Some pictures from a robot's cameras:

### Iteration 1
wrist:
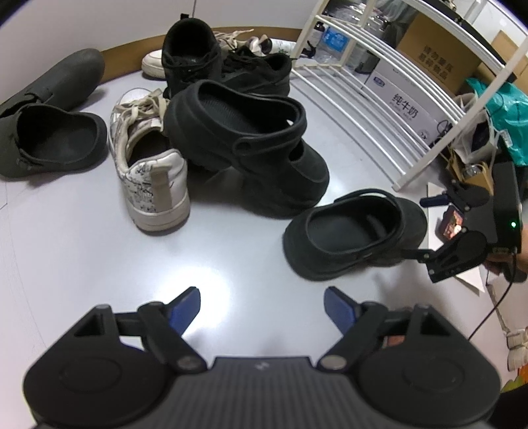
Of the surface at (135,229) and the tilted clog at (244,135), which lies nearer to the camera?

the tilted clog at (244,135)


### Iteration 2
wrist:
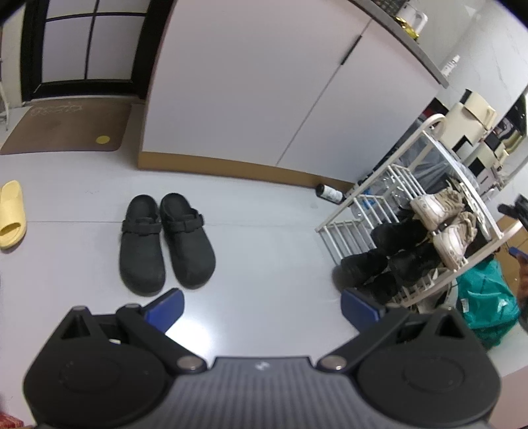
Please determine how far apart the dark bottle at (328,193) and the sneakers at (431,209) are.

22.4 in

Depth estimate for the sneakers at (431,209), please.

19.9 in

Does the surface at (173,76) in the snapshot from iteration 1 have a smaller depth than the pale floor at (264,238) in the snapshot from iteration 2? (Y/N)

Y

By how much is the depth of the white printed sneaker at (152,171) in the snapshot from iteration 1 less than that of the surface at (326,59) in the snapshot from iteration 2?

12.0 in

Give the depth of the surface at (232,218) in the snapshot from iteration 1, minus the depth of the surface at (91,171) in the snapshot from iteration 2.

-11.8 in

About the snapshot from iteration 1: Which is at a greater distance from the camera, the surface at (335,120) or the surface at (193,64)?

the surface at (335,120)

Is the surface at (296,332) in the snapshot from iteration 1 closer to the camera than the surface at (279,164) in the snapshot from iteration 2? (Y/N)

Y

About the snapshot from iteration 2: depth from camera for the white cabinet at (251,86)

22.9 in

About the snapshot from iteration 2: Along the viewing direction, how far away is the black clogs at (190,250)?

23.1 in

